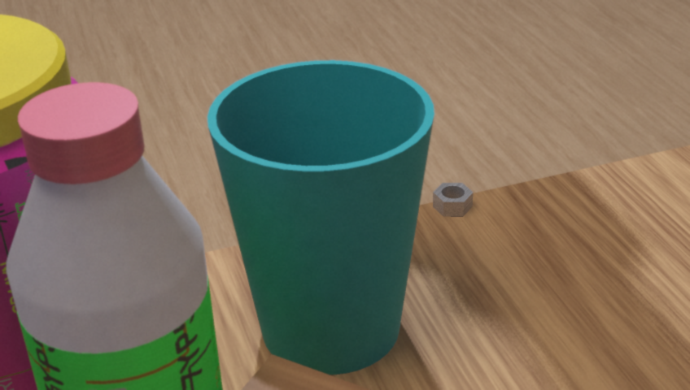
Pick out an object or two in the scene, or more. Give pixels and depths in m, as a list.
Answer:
- nut [452, 199]: 0.464 m
- cup [325, 217]: 0.332 m

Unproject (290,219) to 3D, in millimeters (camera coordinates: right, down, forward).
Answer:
(-18, 8, 334)

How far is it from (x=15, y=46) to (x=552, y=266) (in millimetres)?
236

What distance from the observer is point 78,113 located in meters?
0.26

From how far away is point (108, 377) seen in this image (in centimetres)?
27.4

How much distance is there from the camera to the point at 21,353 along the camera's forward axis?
336mm

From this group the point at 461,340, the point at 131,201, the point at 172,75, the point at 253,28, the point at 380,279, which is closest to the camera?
the point at 131,201

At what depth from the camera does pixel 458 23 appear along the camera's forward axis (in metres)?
2.25

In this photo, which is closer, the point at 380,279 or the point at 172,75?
the point at 380,279

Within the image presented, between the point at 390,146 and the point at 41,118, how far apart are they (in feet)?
0.52

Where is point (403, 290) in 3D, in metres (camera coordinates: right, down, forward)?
(0.022, 0.036, 0.381)

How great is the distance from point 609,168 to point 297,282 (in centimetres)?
21.1

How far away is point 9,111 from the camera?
0.982 ft

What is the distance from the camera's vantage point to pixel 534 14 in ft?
7.49

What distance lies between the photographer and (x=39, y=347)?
0.904 feet

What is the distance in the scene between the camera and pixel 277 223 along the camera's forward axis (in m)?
0.34

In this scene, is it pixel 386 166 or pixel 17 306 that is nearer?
pixel 17 306

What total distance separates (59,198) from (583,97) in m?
1.79
